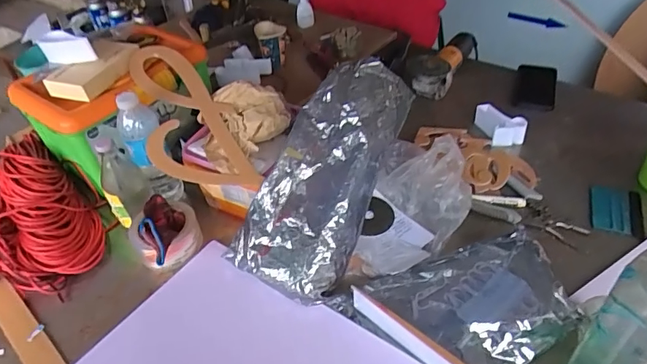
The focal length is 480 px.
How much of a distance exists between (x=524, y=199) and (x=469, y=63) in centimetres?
48.7

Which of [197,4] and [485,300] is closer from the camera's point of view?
[485,300]

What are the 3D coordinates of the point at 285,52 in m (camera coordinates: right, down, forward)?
(-0.092, -0.310, 1.145)

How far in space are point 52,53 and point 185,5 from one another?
0.86 metres

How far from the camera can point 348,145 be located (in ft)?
2.24

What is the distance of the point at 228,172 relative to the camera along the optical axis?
0.72 m

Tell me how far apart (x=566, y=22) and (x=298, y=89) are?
1.29 meters

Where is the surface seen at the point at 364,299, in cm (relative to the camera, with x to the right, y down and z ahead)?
(5.5, 15.7, 63.9)

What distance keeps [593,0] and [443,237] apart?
5.202 ft

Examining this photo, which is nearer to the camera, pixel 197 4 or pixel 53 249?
pixel 53 249

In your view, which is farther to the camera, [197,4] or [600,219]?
[197,4]

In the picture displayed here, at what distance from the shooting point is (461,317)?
0.63 metres

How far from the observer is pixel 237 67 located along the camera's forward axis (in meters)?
1.12

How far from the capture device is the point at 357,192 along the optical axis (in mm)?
677

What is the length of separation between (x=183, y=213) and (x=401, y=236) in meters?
0.35

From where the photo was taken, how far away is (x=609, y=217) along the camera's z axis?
0.75 m

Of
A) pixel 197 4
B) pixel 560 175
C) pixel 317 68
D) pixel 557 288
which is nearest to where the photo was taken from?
pixel 557 288

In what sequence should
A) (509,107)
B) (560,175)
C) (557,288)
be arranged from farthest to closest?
(509,107) → (560,175) → (557,288)

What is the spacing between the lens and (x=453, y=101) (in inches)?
41.84

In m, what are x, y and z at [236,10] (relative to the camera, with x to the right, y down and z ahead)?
(-0.262, -0.518, 1.441)

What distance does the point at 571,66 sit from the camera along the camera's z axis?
6.342 feet

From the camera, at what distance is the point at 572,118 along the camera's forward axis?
3.072ft

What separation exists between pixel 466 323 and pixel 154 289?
18.15 inches
